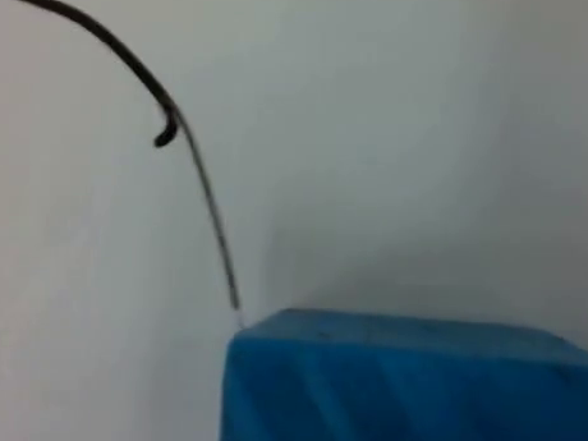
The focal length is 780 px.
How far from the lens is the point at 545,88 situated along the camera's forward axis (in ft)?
0.487

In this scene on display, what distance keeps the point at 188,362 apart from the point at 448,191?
0.202ft

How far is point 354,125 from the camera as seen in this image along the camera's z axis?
0.502ft

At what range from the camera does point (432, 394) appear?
9.7cm

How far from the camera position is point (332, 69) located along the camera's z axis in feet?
0.506

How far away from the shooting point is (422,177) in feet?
0.494

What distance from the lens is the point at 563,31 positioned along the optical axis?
0.148m

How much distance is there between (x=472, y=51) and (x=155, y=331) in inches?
3.26

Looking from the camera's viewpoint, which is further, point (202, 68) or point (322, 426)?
point (202, 68)

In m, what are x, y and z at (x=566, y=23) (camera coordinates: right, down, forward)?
(0.052, -0.037, 0.148)

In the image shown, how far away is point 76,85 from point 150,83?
1.5cm

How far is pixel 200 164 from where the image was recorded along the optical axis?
0.156 meters

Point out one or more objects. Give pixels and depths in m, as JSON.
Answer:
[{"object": "blue cube", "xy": [419, 432], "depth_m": 0.096}]

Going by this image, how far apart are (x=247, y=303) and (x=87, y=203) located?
3.8 centimetres

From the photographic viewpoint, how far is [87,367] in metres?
0.158

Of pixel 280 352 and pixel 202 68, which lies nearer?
pixel 280 352

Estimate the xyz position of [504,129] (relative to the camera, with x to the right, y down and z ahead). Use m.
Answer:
(0.040, -0.017, 0.149)

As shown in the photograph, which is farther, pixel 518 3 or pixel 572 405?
pixel 518 3
